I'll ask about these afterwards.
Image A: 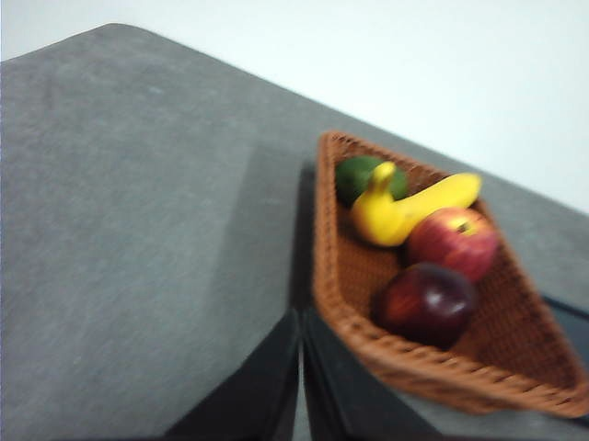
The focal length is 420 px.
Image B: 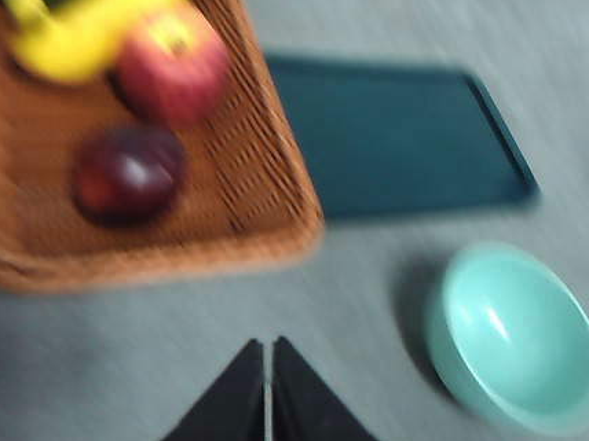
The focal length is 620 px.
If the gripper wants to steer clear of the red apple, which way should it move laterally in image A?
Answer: Left
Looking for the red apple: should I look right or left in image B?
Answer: Left
